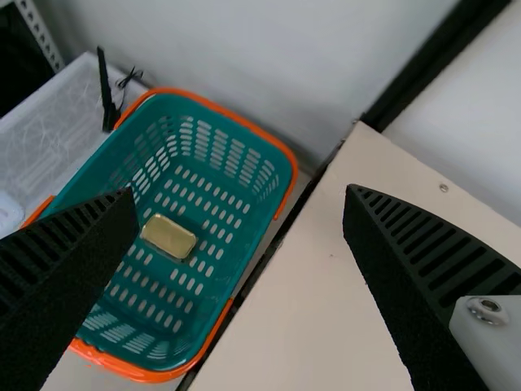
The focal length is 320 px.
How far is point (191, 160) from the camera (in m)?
0.646
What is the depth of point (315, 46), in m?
0.511
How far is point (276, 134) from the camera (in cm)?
74.4
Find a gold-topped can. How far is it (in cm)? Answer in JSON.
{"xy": [168, 237], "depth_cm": 56.0}
